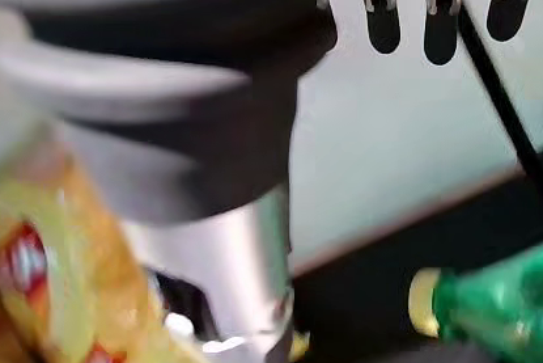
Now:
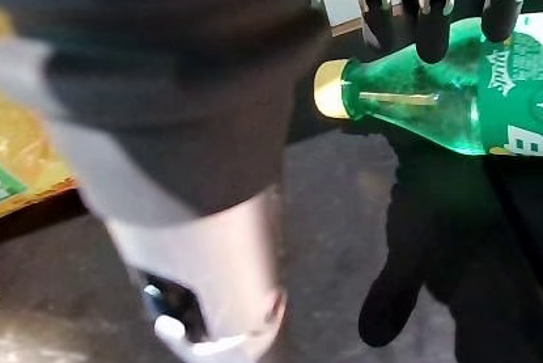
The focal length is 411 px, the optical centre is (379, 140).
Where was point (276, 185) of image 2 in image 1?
on the gripper
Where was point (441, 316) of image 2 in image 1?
out of view
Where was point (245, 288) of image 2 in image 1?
on the gripper
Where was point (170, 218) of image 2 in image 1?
on the gripper
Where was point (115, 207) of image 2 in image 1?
on the gripper
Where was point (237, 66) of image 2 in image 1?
on the gripper
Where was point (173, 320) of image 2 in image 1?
on the gripper
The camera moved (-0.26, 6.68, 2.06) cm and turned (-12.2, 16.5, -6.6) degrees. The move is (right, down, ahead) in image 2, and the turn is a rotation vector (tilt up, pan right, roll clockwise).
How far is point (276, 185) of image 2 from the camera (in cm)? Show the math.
Same point in image 1: it moves with the camera, so can't triangulate
Estimated depth ~ 8.0 cm
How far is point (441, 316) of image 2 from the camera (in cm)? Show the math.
Same point in image 1: out of view, so can't triangulate
Estimated depth ~ 17.6 cm
